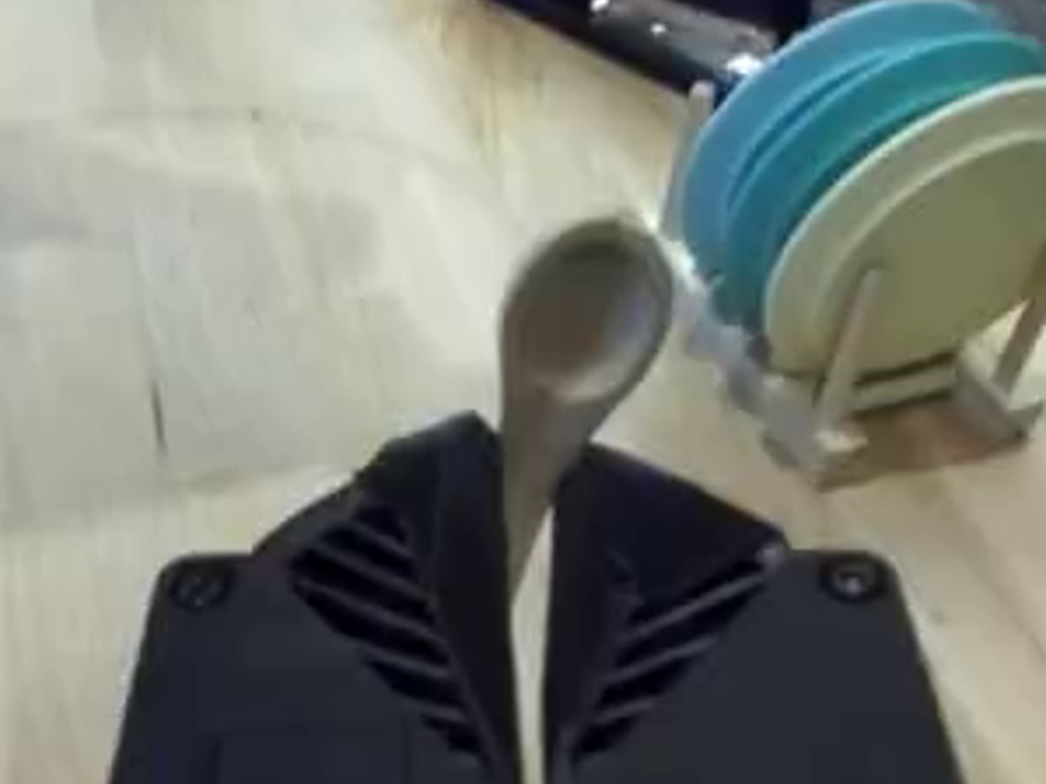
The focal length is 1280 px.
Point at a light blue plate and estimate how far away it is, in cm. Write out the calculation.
Pixel: (841, 124)
Opposite edges: (720, 264), (983, 33)
Size in pixels = √((983 − 720)² + (264 − 33)²) = 350 px
True size ≈ 9.3 cm
Distance from the camera = focal length × true size ÷ size in pixels = 1280 × 9.3 ÷ 350 = 34.0 cm
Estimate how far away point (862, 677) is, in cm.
13.2
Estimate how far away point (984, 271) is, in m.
0.363
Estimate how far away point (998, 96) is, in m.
0.323
